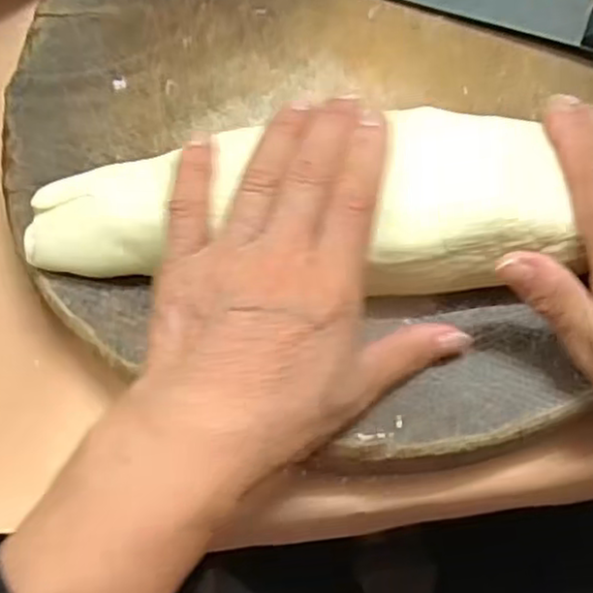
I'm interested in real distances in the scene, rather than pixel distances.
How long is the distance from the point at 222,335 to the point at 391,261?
0.073 meters

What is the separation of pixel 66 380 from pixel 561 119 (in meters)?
0.252

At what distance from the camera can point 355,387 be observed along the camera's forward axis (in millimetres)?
252

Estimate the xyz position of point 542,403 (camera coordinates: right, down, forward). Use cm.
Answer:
(10.2, 4.4, 27.1)

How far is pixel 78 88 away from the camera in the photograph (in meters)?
0.359

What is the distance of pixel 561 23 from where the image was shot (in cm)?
34.8

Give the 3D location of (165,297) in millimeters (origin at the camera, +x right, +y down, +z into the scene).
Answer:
(-47, 1, 259)

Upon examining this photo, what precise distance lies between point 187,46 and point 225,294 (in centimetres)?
17.8

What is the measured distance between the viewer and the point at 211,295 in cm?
25.0

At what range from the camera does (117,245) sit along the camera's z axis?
29.5 cm

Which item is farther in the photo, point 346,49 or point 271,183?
point 346,49

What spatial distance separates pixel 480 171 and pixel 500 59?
0.110 meters

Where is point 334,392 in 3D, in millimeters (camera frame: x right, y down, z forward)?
(14, 35, 247)

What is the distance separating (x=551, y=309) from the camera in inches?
9.97

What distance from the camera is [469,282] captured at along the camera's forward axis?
271 mm

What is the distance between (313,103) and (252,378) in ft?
0.387

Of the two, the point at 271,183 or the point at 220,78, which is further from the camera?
the point at 220,78

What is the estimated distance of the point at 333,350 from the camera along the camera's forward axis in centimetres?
24.6

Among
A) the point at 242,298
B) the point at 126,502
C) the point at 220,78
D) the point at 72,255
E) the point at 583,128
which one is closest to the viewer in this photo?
the point at 126,502

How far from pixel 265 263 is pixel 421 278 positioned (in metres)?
0.064

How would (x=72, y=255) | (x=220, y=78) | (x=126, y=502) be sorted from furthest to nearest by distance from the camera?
(x=220, y=78) > (x=72, y=255) > (x=126, y=502)

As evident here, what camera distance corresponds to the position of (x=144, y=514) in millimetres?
220

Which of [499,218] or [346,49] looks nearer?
[499,218]
